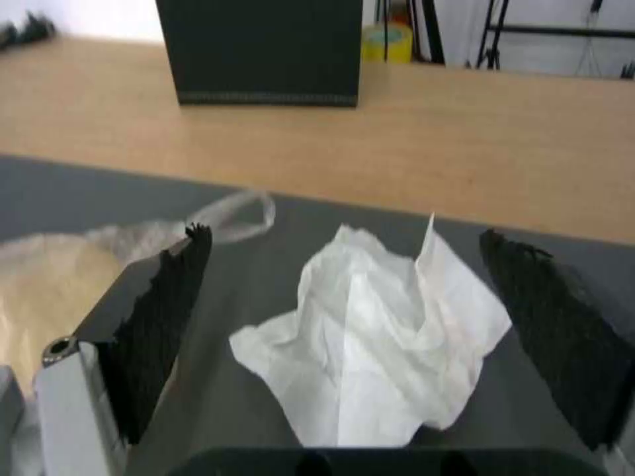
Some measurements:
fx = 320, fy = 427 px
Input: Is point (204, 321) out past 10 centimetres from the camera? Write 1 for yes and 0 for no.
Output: 1
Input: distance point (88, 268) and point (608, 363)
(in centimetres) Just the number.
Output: 18.3
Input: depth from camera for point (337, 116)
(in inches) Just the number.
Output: 13.4
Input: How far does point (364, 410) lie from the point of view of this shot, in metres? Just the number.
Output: 0.145
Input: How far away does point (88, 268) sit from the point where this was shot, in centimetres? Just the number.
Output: 14.2
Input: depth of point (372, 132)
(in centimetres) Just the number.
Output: 32.2
